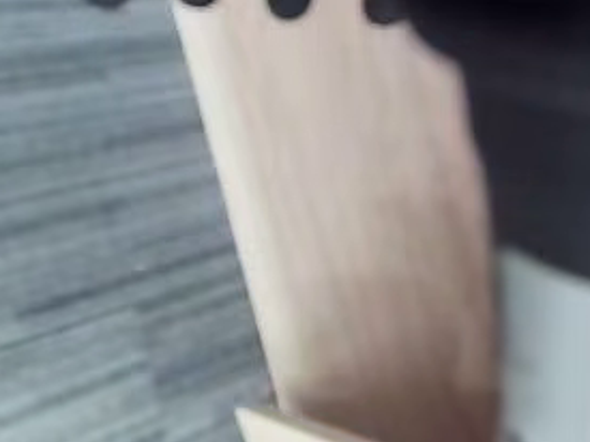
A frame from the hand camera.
What's the camera depth reading for the spot at (46, 1)? Roughly is fine. -> 57 centimetres.
Depth check: which is nearer the camera, the spot at (526, 131) or the spot at (395, 170)? -> The spot at (526, 131).
What's the as-the-crow-flies distance from the spot at (78, 84) to the spot at (305, 99)? Roughly is fine. -> 21 centimetres.
